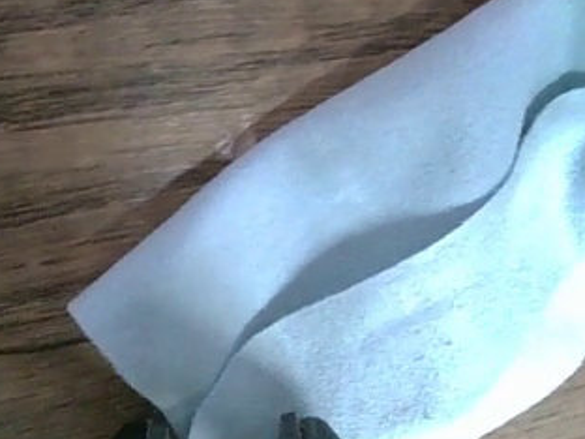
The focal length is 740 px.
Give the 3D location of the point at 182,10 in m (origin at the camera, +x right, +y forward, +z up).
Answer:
(-0.012, 0.079, 0.023)

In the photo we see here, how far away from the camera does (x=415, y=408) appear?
102mm

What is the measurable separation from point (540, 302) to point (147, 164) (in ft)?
0.193

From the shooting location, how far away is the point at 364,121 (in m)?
0.089

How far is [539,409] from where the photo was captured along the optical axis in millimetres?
124

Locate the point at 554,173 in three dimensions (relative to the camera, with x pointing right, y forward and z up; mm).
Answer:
(35, 101, 6)

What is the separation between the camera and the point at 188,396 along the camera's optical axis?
9.2 centimetres

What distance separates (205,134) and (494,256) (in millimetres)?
42

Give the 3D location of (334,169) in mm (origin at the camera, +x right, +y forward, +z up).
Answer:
(5, 89, 6)

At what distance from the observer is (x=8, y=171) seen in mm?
77

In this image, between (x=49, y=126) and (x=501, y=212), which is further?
(x=501, y=212)

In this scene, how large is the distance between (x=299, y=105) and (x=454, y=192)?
0.023 m

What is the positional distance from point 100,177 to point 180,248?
0.041ft

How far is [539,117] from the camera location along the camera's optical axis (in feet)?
0.319

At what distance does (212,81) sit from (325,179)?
0.018m

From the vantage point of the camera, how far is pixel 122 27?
7.7cm

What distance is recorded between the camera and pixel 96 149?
0.264ft

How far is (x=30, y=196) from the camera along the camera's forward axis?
0.079 metres

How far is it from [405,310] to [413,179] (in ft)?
0.058
